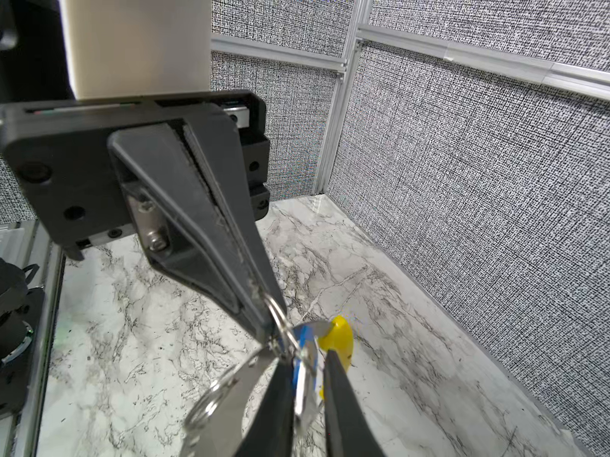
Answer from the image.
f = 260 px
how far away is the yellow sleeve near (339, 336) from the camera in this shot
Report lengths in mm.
~119 millimetres.
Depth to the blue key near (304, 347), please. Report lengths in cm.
~8.7 centimetres.
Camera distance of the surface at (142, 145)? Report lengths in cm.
~8.9 centimetres.
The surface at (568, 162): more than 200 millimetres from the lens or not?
Yes.
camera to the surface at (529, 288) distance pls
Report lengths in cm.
~49.3 centimetres.
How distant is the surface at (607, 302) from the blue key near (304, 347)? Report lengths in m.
~0.592 metres.
